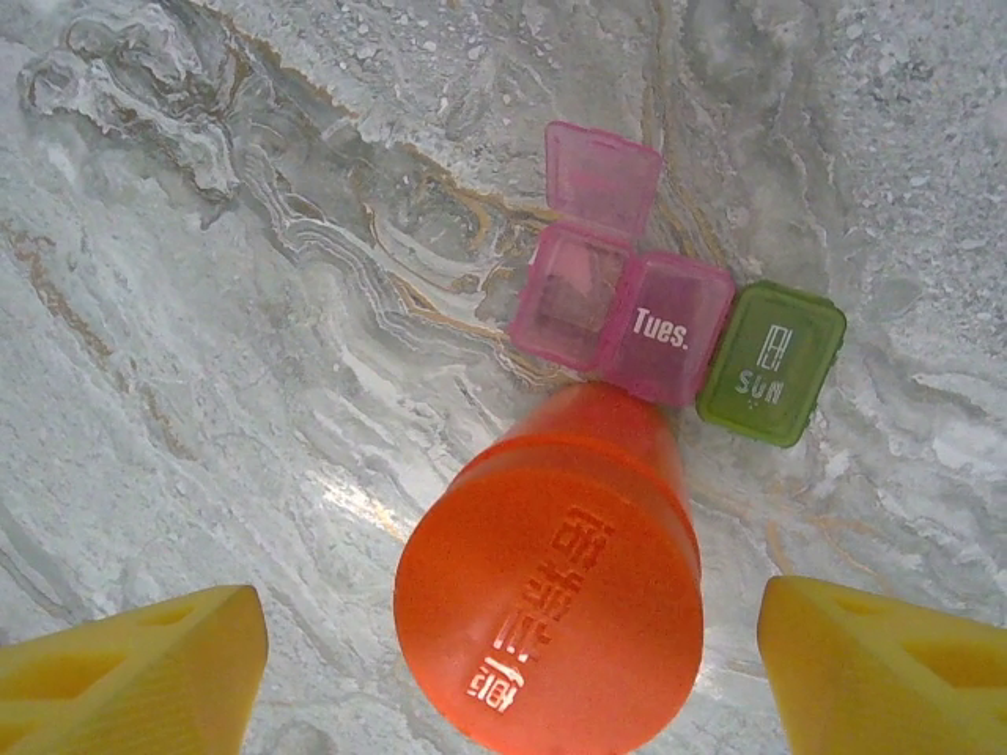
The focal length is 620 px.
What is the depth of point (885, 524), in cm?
18.4
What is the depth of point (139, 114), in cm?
22.8
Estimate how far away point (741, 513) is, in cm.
19.4
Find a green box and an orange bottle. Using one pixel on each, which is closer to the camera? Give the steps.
Green box: at (781, 342), depth ~ 16.2 cm
Orange bottle: at (551, 606), depth ~ 10.6 cm
Compare the depths: 10.6 < 16.2
Closer: orange bottle
